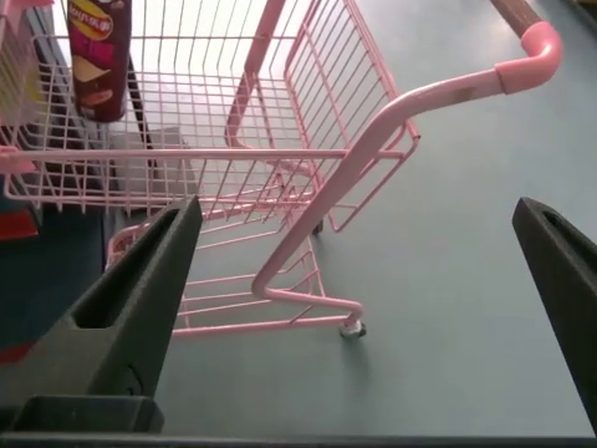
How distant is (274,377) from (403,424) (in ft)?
1.155

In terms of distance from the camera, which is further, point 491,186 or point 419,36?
point 419,36

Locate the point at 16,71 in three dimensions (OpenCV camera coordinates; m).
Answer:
(-0.363, -0.197, 0.552)

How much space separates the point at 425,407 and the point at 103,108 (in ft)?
3.292

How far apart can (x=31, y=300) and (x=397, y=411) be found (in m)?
0.904

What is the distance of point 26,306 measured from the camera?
92.5cm

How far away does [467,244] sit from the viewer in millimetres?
1347

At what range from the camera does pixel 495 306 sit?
4.105 feet

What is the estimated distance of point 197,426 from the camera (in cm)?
95.5

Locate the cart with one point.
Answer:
(450,93)

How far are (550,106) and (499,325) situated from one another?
4.028ft

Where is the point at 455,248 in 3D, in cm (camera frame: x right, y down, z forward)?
(52.2, 8.3, 133.2)

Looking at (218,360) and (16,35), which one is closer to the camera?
(16,35)

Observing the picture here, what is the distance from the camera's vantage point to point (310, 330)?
3.652 feet

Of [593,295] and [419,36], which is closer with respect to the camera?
[593,295]

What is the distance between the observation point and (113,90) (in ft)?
1.849

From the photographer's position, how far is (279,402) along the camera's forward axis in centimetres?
101.1

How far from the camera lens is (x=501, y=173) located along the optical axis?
1.555 meters
